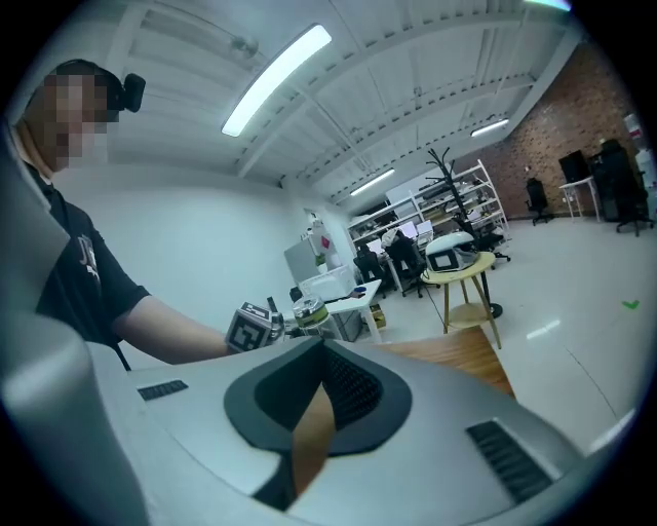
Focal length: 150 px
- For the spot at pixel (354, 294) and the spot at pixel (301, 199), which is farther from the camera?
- Comparing the spot at pixel (301, 199) and the spot at pixel (354, 294), the more distant object is the spot at pixel (301, 199).
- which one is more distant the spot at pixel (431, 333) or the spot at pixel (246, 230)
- Measured from the camera, the farther of the spot at pixel (431, 333) and the spot at pixel (246, 230) is the spot at pixel (246, 230).
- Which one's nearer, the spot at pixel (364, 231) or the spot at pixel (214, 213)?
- Between the spot at pixel (364, 231) and the spot at pixel (214, 213), the one more in the foreground is the spot at pixel (214, 213).
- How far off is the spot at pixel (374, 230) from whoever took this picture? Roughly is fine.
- From the lens, the spot at pixel (374, 230) is about 3.9 m away.
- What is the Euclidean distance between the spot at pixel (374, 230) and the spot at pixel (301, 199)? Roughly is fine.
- distance from the spot at pixel (374, 230) to the spot at pixel (301, 199) is roughly 2.1 m
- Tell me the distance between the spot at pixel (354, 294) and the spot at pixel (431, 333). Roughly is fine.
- A string stretched from the spot at pixel (354, 294) to the spot at pixel (431, 333) would measure 1.0 m.
